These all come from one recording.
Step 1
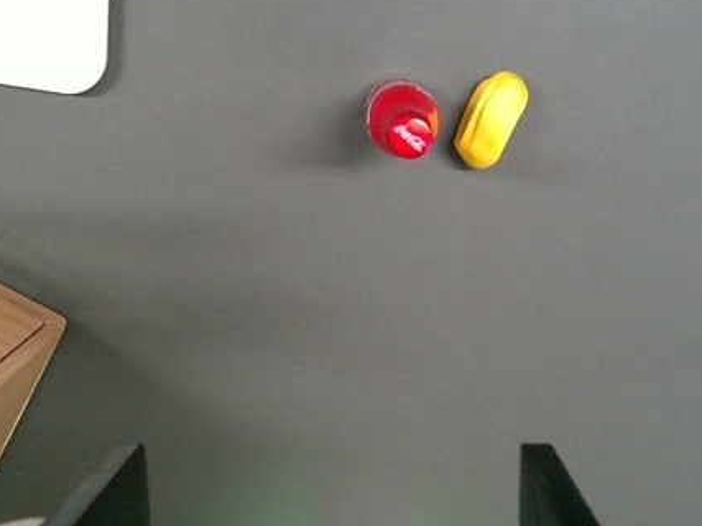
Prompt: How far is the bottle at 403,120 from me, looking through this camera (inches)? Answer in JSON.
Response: {"estimate_in": 14.7}

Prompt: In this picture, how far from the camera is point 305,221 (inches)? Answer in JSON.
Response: {"estimate_in": 22.8}

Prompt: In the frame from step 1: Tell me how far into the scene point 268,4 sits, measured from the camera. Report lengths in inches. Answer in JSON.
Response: {"estimate_in": 20.3}

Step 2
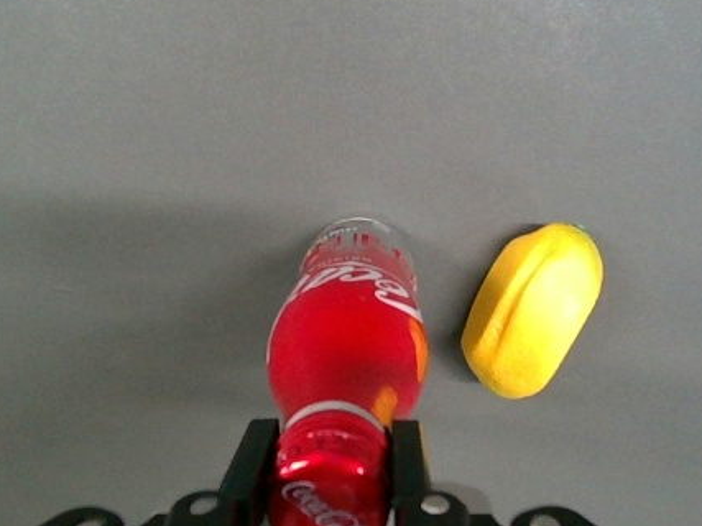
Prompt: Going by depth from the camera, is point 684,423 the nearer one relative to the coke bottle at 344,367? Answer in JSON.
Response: {"estimate": false}

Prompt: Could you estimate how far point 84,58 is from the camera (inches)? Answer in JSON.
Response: {"estimate_in": 11.1}

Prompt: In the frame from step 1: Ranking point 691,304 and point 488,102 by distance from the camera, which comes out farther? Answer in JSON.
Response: {"estimate": "point 691,304"}

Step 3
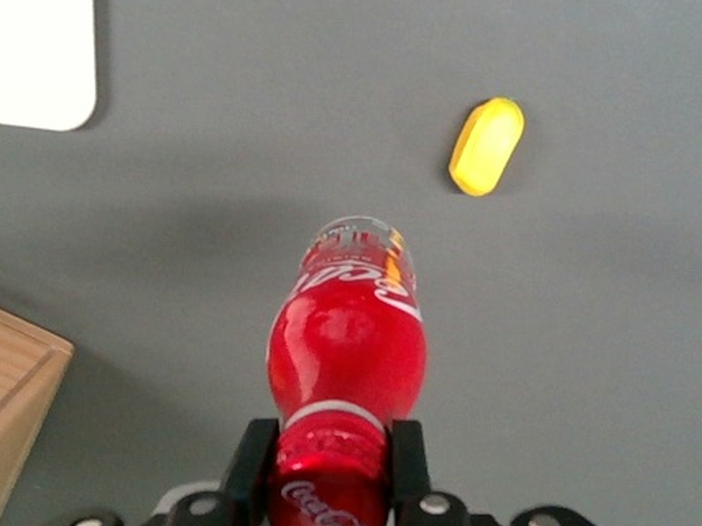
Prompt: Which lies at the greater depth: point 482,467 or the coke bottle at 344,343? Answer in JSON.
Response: {"estimate": "point 482,467"}

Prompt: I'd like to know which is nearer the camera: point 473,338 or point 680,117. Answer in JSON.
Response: {"estimate": "point 680,117"}

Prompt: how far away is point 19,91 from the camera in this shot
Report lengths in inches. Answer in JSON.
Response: {"estimate_in": 20.8}

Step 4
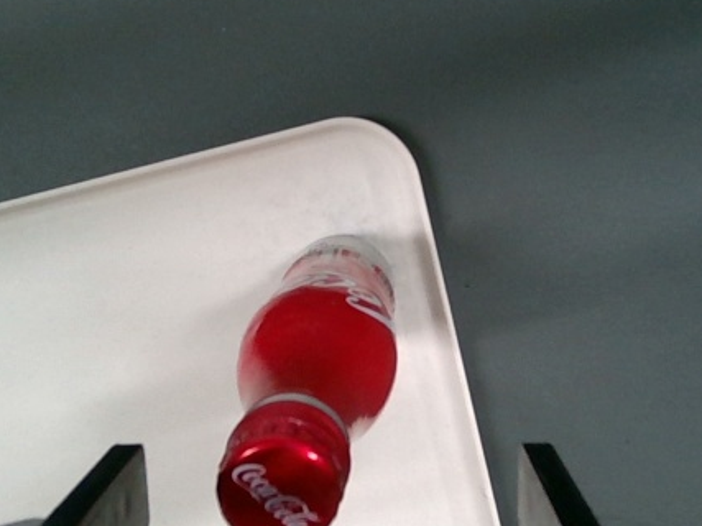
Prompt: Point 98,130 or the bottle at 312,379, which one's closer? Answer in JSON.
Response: {"estimate": "bottle at 312,379"}

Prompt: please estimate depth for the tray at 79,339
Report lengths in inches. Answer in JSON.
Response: {"estimate_in": 12.2}

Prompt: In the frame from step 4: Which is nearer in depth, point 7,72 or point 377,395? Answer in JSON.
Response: {"estimate": "point 377,395"}

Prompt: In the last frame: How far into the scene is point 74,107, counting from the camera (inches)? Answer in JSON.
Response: {"estimate_in": 11.4}

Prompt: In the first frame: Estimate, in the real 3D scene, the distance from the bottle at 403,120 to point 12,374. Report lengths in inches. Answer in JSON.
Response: {"estimate_in": 15.0}

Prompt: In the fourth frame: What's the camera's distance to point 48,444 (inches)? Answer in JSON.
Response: {"estimate_in": 12.6}

